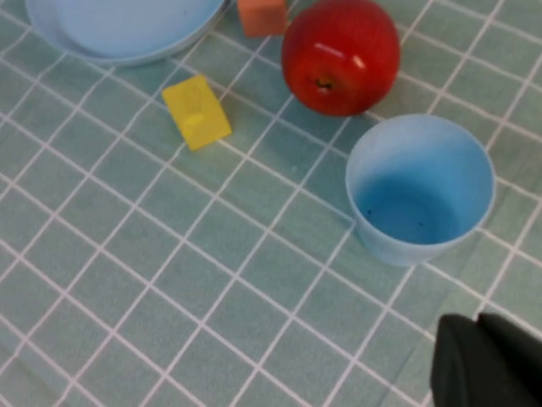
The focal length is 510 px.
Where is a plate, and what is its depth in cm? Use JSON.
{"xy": [102, 31], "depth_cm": 44.9}
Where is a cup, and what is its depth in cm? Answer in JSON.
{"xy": [420, 174], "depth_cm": 33.9}
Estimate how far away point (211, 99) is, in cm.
37.8
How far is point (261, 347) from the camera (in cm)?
34.8
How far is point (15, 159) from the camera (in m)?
0.422
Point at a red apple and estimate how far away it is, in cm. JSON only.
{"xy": [341, 50], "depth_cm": 33.8}
